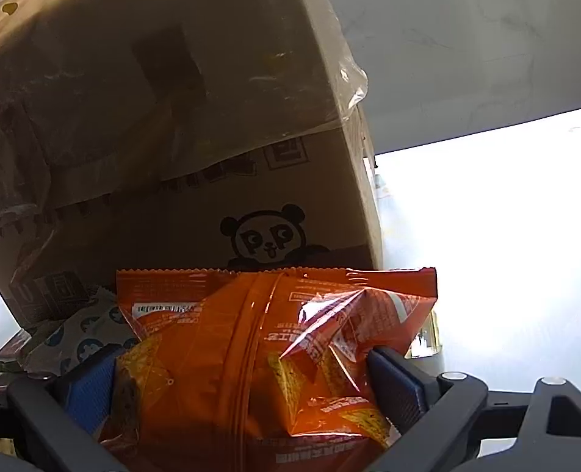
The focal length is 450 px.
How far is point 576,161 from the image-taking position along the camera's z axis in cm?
32.5

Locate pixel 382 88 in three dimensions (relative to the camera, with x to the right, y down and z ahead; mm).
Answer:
(318, -500, 1478)

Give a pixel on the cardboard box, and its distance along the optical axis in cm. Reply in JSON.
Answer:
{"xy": [157, 113], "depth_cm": 21.7}

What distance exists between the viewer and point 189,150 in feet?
0.73

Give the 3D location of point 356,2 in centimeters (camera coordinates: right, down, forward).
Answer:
(23.1, -76.1, 134.9)

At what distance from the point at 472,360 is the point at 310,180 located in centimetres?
11.5

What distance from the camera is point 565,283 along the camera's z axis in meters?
0.21

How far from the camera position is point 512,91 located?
144.5 centimetres

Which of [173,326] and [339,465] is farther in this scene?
[173,326]

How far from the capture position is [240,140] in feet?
0.71

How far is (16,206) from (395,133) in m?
1.44

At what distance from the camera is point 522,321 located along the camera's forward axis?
0.20m

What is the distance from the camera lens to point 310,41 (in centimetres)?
19.3

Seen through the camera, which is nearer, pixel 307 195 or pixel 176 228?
pixel 307 195

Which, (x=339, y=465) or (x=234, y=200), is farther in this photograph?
(x=234, y=200)

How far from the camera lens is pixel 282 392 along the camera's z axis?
0.349ft

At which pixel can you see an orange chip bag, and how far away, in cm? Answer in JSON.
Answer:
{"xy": [266, 327], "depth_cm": 12.1}

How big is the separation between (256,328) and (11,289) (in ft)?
0.93

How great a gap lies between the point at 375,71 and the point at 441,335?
1.40 m
